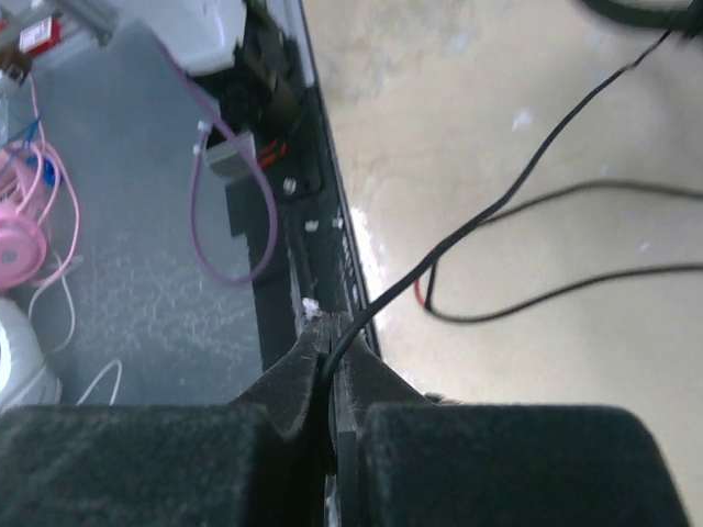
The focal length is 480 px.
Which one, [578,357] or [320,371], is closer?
[320,371]

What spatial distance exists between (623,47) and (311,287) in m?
0.353

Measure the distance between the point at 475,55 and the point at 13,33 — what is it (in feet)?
2.677

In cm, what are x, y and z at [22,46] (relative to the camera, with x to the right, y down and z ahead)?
(-52.3, -34.5, 73.8)

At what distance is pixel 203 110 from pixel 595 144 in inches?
16.73

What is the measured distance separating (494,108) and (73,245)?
1.750 feet

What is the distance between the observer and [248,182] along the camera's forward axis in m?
0.530

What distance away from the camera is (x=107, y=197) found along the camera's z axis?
60.8 centimetres

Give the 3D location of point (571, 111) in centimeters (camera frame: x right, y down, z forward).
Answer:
(19.3, -13.4, 42.6)

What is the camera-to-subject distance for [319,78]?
53.8 centimetres

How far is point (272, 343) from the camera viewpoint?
18.67 inches

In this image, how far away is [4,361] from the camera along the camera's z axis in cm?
49.4

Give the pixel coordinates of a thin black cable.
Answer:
[533, 164]

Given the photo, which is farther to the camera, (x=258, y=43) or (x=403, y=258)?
(x=403, y=258)

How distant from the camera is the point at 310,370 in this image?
9.4cm

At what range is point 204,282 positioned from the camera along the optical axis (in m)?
0.522

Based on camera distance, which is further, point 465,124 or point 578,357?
point 465,124

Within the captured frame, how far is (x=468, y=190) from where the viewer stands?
44.4 centimetres
